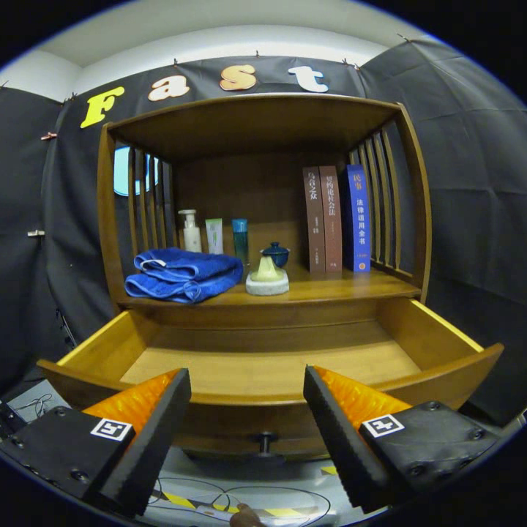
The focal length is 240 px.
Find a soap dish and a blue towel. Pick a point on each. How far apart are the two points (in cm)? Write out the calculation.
Soap dish: at (259, 288), depth ≈ 38.2 cm
Blue towel: at (184, 277), depth ≈ 38.6 cm
Gap across the image ≈ 12.4 cm
Depth gap = 38.6 − 38.2 = 0.4 cm
Distance = √(gap across the image² + depth gap²) = √(12.4² + 0.4²) = 12.4 cm
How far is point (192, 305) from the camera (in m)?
0.360
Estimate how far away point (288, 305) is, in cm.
35.0
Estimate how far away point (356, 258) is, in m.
0.484
